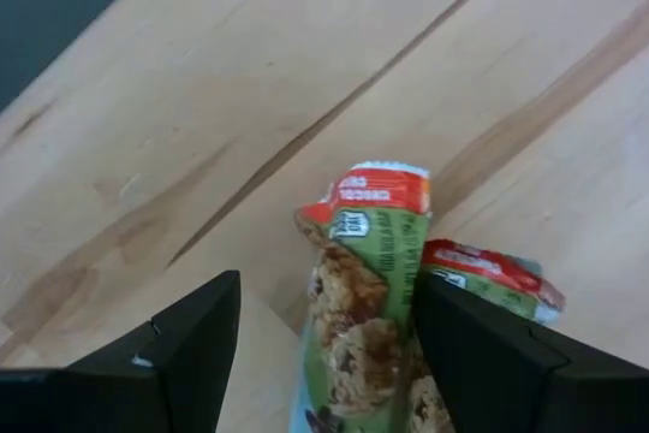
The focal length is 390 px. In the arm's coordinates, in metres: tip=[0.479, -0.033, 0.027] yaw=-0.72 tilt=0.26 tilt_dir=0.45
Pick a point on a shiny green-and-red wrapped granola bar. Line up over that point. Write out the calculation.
Shiny green-and-red wrapped granola bar: at (367, 306)
Going straight down, the gripper lands at: (327, 288)
Error right in the picture ~ 0.006 m
Error up in the picture ~ 0.000 m
Picture right, in the arm's axes = (cos(yaw), sin(yaw)) = (cos(-0.72), sin(-0.72)) = (0.752, -0.659)
Picture up, in the arm's axes = (-sin(yaw), cos(yaw)) = (0.659, 0.752)
Move = error right * picture right + error up * picture up = 0.006 * (0.752, -0.659) + 0.000 * (0.659, 0.752) = (0.005, -0.004) m
Goal = tip + move = (0.479, -0.033) + (0.005, -0.004) = (0.484, -0.037) m
Distance to move = sqrt(0.005**2 + (-0.004)**2) = 0.006 m
Already lined up (within 0.02 m)? 0.006 < 0.02, so yes
